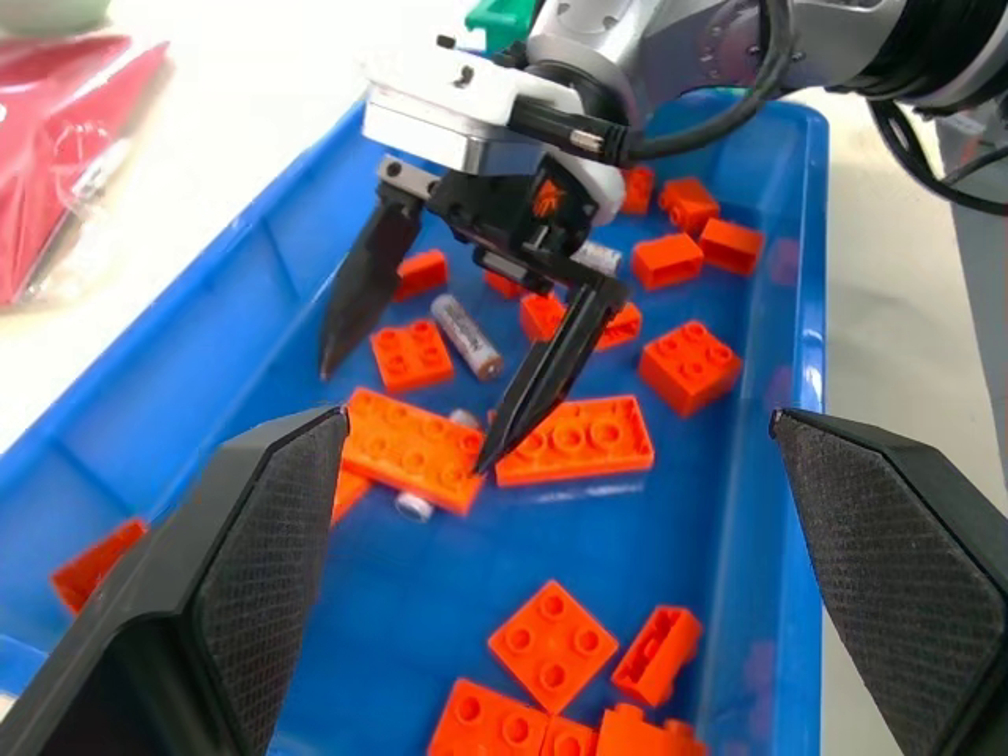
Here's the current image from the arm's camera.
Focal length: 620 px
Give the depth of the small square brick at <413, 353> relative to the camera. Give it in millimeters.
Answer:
approximately 267 mm
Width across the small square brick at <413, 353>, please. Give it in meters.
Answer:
approximately 0.031 m
